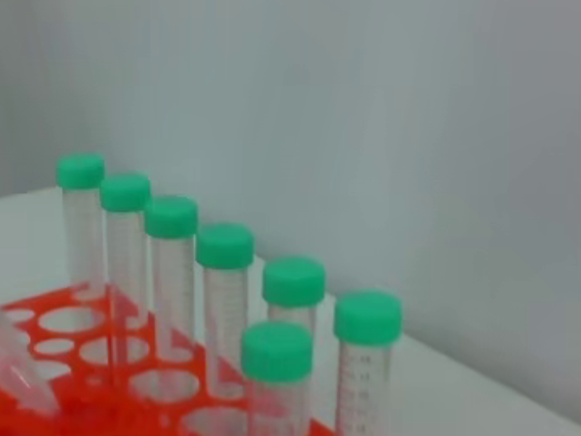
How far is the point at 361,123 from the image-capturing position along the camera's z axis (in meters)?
0.556

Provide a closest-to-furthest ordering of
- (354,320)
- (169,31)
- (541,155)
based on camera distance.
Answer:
(354,320), (541,155), (169,31)

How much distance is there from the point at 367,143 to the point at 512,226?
0.100 meters

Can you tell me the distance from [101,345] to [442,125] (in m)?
0.201

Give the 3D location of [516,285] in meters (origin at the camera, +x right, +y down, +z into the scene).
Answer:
(0.110, 0.033, 0.500)

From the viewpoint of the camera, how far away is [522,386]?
20.15 inches

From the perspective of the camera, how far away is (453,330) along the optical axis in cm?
54.0

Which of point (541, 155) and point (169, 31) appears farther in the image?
point (169, 31)

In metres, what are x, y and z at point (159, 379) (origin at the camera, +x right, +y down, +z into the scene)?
(-0.053, 0.066, 0.410)

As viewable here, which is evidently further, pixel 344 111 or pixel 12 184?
pixel 12 184

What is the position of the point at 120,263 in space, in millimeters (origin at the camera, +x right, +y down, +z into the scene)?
(-72, 19, 429)

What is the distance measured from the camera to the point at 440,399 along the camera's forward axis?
49.4cm

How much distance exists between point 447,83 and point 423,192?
6.0cm

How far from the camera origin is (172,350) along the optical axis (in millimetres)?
413

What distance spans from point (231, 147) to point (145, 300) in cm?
23.7

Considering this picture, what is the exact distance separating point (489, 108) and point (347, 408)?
8.27 inches

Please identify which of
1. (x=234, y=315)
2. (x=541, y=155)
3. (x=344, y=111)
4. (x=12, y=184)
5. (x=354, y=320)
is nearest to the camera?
(x=354, y=320)

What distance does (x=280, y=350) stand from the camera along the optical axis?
0.941 feet

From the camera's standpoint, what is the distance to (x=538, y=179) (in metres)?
0.475

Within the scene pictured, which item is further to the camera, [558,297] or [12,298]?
[12,298]

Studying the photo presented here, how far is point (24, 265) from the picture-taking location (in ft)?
2.063

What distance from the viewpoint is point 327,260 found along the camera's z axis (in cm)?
60.7

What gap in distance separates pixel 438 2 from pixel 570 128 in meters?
0.091
